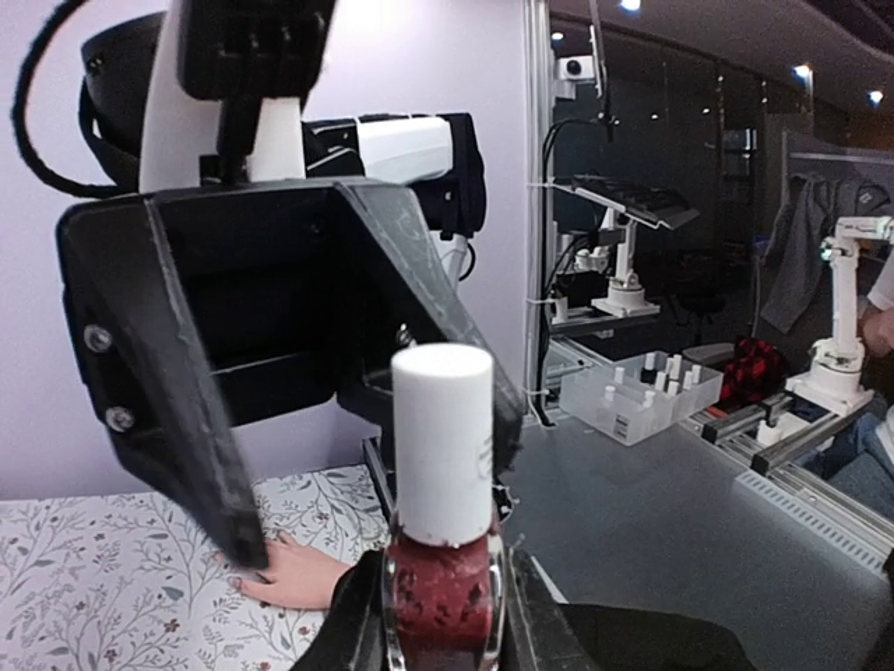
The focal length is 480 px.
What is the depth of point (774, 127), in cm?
349.1
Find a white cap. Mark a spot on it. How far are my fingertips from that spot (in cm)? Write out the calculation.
Where the fingertips would meet: at (444, 570), depth ≈ 9.4 cm
White cap: at (442, 380), depth ≈ 6.5 cm
Ahead = object depth - fingertip depth = 6.5 - 9.4 = -2.9 cm
Right of the fingertips ≈ 0.0 cm
Down from the fingertips ≈ -4.5 cm
Distance = sqrt(ahead^2 + right^2 + down^2) = sqrt((-2.9)^2 + 0.0^2 + (-4.5)^2) = 5.4 cm
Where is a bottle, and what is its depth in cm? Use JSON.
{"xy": [444, 562], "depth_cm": 6.7}
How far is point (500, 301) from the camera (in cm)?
74.5
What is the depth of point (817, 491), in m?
0.503
